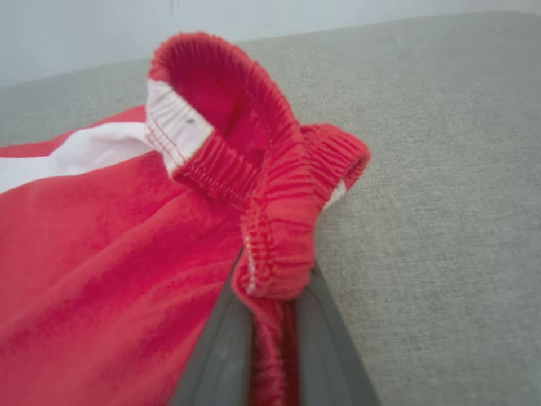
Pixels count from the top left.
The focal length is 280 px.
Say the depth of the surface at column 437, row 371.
~9 centimeters.
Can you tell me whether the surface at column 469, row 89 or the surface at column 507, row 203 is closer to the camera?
The surface at column 507, row 203.
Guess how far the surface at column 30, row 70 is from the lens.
~43 centimeters.
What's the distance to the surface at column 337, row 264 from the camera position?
~11 centimeters.
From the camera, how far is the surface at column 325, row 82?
~19 centimeters.
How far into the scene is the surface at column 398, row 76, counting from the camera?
~19 centimeters.
